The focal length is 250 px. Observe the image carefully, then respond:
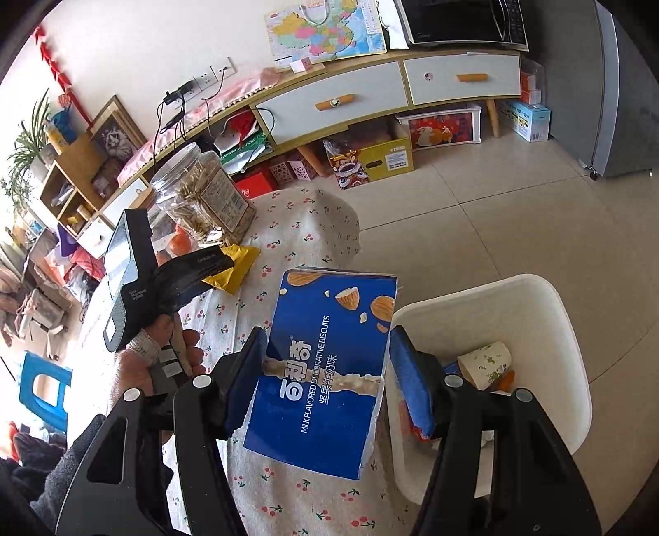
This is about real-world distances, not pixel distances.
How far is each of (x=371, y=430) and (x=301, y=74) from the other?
2.780 feet

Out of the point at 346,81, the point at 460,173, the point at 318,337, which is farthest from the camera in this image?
the point at 460,173

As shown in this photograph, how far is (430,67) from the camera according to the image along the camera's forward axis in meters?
0.561

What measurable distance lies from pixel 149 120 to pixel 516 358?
1514 mm

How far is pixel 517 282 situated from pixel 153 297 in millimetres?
360

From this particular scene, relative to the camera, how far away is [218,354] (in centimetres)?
25.4

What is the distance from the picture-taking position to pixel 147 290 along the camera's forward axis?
156mm

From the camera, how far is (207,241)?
347 millimetres

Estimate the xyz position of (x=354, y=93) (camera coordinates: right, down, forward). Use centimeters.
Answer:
(7.5, -54.4, 64.9)

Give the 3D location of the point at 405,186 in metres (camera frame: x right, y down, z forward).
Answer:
(0.245, -0.264, 0.763)

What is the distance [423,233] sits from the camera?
644mm

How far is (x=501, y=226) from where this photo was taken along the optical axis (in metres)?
0.568

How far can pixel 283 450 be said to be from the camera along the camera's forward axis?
8.9 cm

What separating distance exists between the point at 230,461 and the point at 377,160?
83.8cm

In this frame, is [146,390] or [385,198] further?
[385,198]

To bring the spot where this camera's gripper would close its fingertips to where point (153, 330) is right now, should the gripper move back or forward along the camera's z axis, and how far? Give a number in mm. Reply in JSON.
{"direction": "forward", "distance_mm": 25}

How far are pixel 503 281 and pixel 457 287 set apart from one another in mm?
301

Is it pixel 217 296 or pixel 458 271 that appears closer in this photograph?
pixel 217 296

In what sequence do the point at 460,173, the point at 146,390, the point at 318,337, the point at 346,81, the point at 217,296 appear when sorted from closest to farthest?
the point at 318,337
the point at 146,390
the point at 217,296
the point at 346,81
the point at 460,173

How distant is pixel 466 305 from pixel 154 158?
1.052 m

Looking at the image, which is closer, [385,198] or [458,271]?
[458,271]

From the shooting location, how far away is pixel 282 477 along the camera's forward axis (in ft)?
0.527

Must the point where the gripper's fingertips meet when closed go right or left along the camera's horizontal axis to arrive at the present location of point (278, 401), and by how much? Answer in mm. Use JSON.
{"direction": "left", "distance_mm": 24}

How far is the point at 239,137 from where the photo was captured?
0.772 metres

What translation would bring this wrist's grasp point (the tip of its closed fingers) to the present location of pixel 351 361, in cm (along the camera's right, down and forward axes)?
(0.8, 0.2, -2.8)

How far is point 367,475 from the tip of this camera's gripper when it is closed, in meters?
0.130

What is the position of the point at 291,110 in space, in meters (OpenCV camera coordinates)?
(-0.121, -0.500, 0.684)
